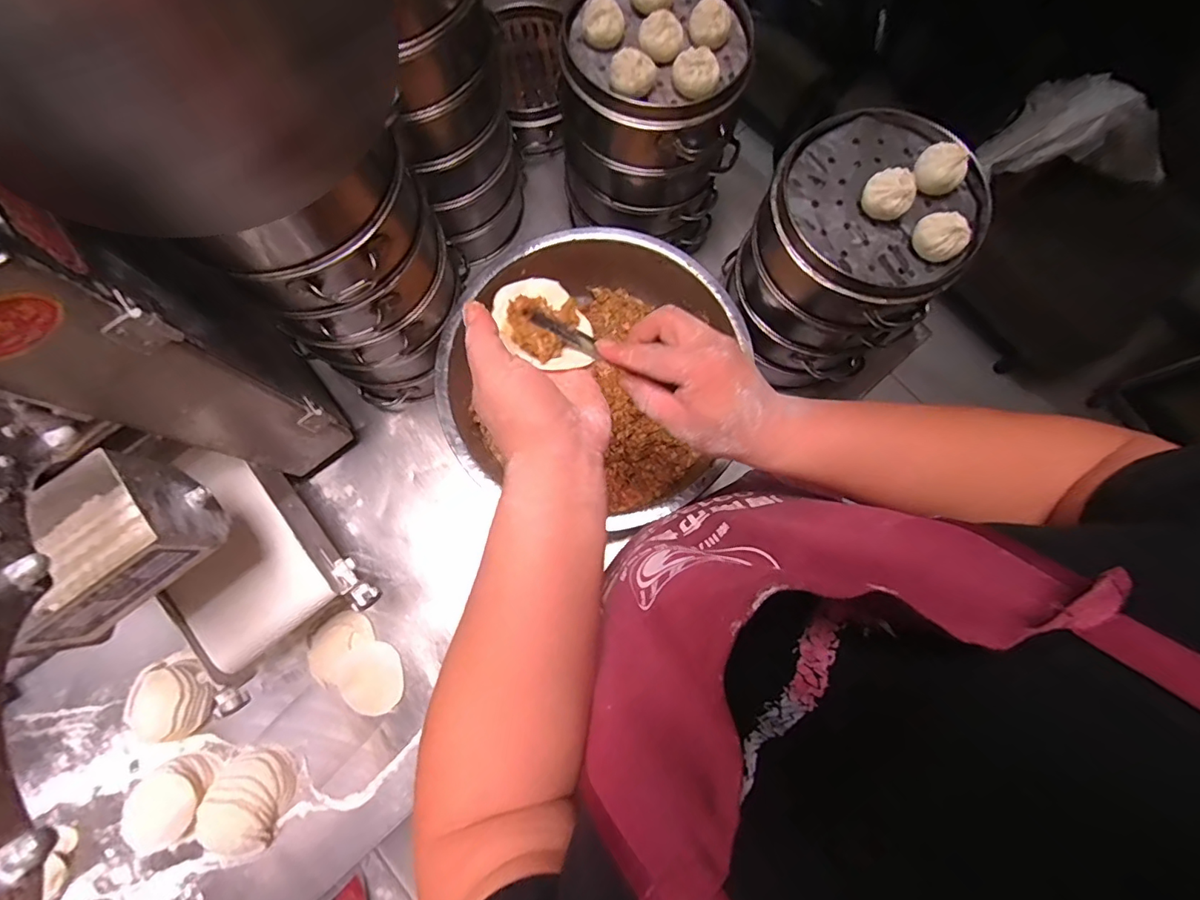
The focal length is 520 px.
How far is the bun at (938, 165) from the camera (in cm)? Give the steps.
Endpoints: (912, 169), (968, 169)
Actual size ≈ 5.1 cm
Size in pixels = 968 - 912 = 56 px
Depth = focal length × actual size / size in pixels = 520 × 5.1 / 56 = 47.4 cm
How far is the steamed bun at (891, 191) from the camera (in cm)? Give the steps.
Endpoints: (860, 194), (917, 194)
Actual size ≈ 5.0 cm
Size in pixels = 917 - 860 = 57 px
Depth = focal length × actual size / size in pixels = 520 × 5.0 / 57 = 45.6 cm
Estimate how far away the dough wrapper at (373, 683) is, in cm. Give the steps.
Endpoints: (371, 641), (371, 717)
Actual size ≈ 8.9 cm
Size in pixels = 717 - 641 = 76 px
Depth = focal length × actual size / size in pixels = 520 × 8.9 / 76 = 60.9 cm
